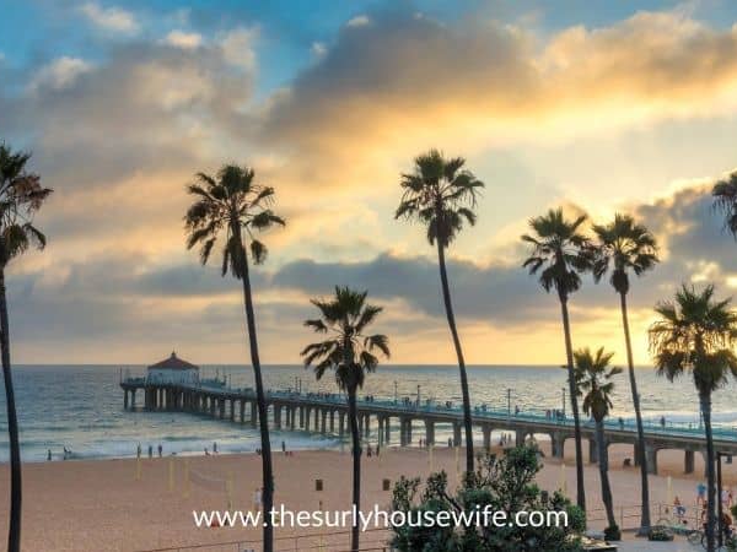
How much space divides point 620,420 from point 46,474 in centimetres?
4167

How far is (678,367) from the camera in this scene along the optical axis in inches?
949

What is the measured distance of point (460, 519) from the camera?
961 cm

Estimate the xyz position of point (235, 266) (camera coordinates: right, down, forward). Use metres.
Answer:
(-3.82, -0.26, 23.24)

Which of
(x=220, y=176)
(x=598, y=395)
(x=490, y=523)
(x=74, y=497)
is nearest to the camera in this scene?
(x=490, y=523)

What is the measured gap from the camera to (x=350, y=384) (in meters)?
25.9

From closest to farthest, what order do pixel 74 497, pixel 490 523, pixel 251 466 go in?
pixel 490 523, pixel 74 497, pixel 251 466

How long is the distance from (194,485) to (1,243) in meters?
35.6

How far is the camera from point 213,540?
32882 millimetres

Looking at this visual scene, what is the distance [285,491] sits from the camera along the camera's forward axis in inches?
1920

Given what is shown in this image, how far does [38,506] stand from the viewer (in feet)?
141

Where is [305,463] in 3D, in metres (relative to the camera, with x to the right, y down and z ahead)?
(-4.97, 14.76, 63.64)

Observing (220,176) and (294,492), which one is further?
(294,492)

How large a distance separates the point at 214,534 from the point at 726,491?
93.2 ft

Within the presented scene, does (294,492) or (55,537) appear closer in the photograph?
(55,537)

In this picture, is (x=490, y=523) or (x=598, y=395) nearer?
(x=490, y=523)

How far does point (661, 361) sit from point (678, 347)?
2.20 ft

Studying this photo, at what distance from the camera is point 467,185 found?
28.2m

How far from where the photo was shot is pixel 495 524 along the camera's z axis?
9495 mm

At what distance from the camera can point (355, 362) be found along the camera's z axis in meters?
26.0

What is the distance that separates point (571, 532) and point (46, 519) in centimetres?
3507

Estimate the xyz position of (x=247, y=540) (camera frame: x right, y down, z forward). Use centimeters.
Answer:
(-488, 1070, 3270)

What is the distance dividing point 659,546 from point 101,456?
199 feet
